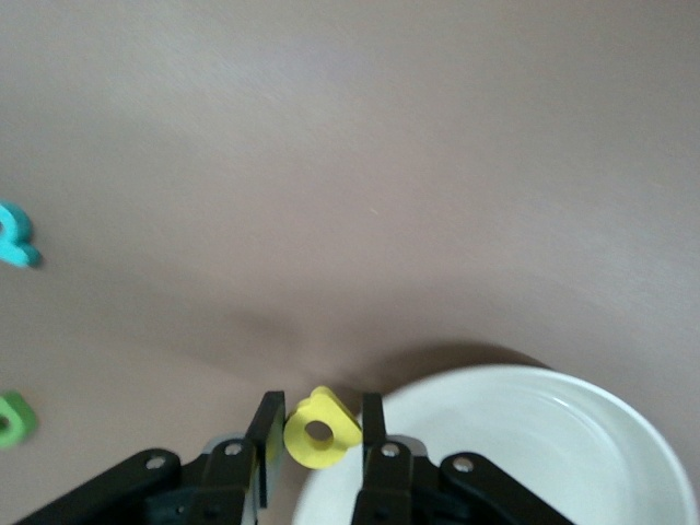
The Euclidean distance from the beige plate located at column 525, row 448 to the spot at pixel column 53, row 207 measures 26.7 cm.
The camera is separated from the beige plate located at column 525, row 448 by 22.0 cm.
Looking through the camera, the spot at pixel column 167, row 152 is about 20.0 cm away.
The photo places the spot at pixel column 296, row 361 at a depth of 21.7 cm.
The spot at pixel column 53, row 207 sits 20.3 cm from the camera.
